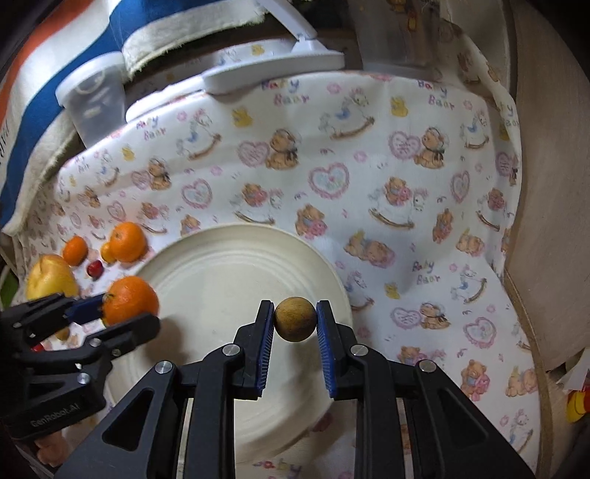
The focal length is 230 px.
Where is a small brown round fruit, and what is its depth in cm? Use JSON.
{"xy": [295, 320], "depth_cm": 10.9}
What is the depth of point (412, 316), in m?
0.167
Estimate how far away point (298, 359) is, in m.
0.133
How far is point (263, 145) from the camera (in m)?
0.179
